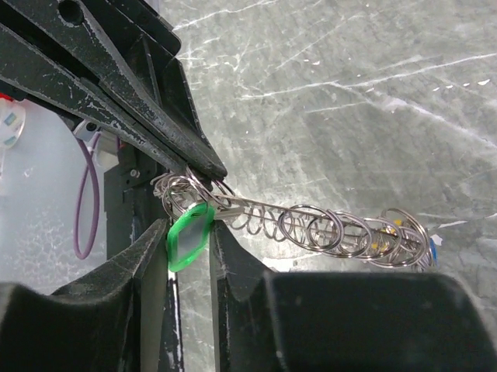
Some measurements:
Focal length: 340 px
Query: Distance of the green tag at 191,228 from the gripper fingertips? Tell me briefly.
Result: About 0.6 inches straight-line.
